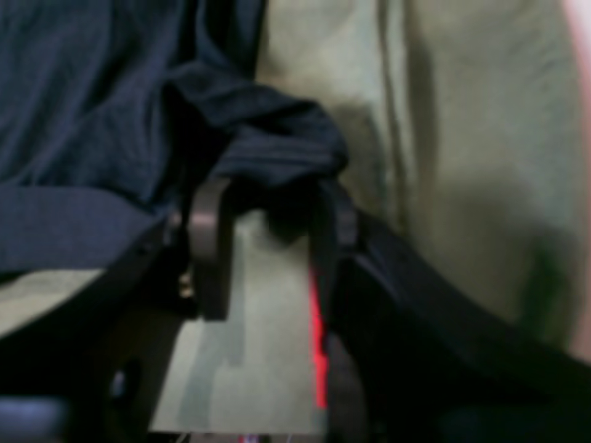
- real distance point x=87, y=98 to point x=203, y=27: 0.060 meters
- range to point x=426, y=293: 0.066 meters
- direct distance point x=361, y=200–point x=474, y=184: 0.039 meters
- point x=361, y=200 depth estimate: 0.130 meters
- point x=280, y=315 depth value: 0.140 meters
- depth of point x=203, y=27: 0.134 meters
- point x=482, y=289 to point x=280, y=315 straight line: 0.076 meters
